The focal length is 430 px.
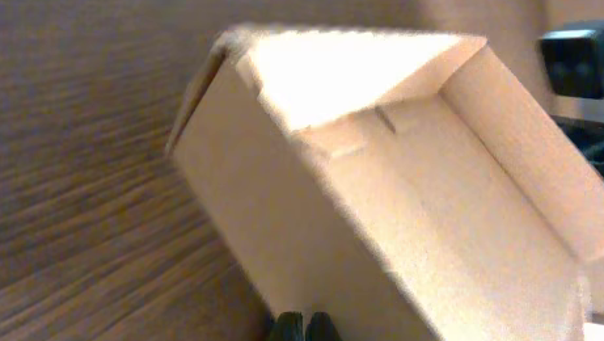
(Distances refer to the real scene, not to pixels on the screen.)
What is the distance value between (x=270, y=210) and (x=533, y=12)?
73.5cm

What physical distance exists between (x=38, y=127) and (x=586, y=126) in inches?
11.64

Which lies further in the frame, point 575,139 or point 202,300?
point 575,139

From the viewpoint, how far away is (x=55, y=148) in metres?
0.122

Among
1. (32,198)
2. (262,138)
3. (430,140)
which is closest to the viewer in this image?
(262,138)

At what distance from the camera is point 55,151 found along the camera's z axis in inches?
4.81

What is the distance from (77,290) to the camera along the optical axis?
4.88 inches

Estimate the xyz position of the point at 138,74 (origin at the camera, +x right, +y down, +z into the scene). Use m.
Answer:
(-0.054, -0.032, 0.143)

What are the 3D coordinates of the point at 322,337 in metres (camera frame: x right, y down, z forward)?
(0.004, 0.031, 0.077)

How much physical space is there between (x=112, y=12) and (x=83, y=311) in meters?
0.093

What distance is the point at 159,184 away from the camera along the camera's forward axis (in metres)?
0.146

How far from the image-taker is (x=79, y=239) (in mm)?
125

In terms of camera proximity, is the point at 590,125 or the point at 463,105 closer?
the point at 463,105

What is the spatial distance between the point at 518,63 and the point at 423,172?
1.545 ft

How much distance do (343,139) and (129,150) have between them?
0.280 feet

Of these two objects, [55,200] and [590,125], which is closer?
[55,200]

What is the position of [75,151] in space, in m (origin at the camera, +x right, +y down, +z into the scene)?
(-0.066, -0.005, 0.126)

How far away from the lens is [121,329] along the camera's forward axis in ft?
0.436

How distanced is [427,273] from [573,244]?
0.398 feet

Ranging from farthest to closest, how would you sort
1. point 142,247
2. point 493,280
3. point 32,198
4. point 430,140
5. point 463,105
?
point 463,105 → point 430,140 → point 493,280 → point 142,247 → point 32,198

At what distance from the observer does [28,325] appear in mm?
113

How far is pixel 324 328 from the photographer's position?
81mm

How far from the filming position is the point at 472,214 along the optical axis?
201 mm
